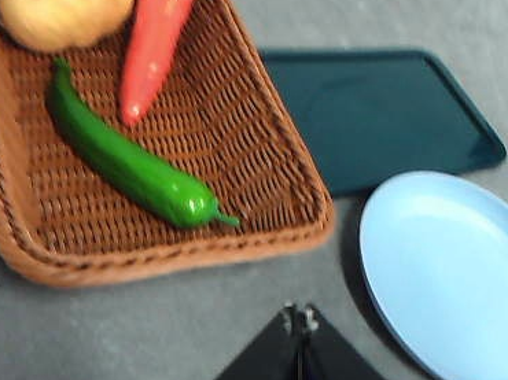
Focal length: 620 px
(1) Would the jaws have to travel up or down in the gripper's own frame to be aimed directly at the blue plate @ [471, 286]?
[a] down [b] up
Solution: [a] down
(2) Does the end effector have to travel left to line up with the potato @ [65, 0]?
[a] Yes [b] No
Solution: [a] Yes
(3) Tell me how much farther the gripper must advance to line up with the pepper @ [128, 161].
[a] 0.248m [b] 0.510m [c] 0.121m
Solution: [a] 0.248m
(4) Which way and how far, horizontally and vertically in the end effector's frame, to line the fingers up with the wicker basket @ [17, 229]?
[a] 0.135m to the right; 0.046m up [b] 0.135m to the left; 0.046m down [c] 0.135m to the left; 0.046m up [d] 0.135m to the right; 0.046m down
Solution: [b] 0.135m to the left; 0.046m down
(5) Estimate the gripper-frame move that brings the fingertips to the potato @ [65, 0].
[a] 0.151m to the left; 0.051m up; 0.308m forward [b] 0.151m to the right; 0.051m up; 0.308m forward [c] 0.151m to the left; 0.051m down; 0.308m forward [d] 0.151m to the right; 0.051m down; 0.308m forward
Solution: [a] 0.151m to the left; 0.051m up; 0.308m forward
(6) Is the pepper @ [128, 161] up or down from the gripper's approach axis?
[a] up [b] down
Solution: [b] down
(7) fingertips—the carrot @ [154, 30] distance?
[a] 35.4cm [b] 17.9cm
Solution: [a] 35.4cm
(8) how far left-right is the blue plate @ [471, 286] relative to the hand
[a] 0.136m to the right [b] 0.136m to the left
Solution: [a] 0.136m to the right
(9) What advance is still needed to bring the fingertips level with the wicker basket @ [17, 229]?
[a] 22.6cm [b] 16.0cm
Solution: [b] 16.0cm
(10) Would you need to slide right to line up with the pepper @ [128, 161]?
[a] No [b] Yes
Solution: [a] No
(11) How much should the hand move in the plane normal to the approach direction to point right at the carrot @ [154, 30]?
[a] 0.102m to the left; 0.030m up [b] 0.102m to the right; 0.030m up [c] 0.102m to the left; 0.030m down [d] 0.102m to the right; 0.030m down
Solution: [a] 0.102m to the left; 0.030m up
